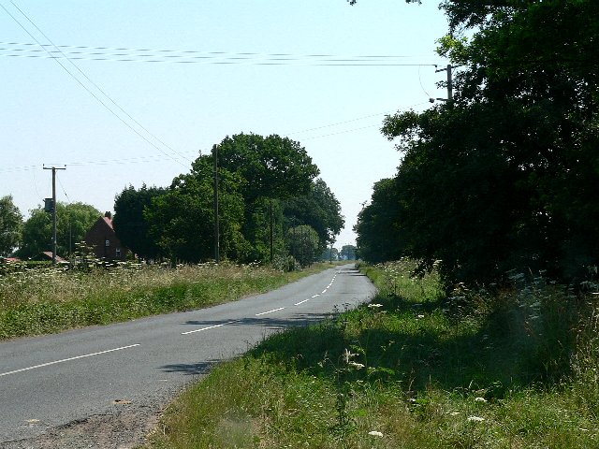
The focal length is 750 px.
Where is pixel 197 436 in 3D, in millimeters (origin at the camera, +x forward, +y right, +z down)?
(7352, -1002, 2091)

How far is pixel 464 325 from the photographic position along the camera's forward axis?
1569cm

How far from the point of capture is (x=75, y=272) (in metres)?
26.8

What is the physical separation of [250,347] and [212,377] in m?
4.81

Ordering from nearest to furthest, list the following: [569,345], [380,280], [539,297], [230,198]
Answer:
[569,345], [539,297], [380,280], [230,198]

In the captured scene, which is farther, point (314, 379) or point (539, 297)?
point (539, 297)

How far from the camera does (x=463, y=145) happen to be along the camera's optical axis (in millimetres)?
21703

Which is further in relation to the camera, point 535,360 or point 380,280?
point 380,280

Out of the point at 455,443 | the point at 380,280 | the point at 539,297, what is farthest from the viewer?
the point at 380,280

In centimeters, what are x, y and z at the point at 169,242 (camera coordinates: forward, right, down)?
(6544, -1138, 160)

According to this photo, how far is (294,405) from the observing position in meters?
8.72

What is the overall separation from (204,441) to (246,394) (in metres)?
2.04

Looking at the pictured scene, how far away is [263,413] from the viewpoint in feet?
27.5

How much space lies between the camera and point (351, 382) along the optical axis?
1016 centimetres

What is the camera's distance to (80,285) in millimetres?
24906

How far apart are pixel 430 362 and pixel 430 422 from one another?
177 inches

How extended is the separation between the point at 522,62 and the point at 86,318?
14.4m

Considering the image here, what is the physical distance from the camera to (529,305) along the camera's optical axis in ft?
43.0

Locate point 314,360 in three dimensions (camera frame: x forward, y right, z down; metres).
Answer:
(12.26, 0.25, 2.24)

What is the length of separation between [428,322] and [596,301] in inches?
223

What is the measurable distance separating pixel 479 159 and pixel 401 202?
5.59 meters

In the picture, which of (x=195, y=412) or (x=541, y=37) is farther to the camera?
(x=541, y=37)

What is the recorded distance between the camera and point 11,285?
72.6 feet
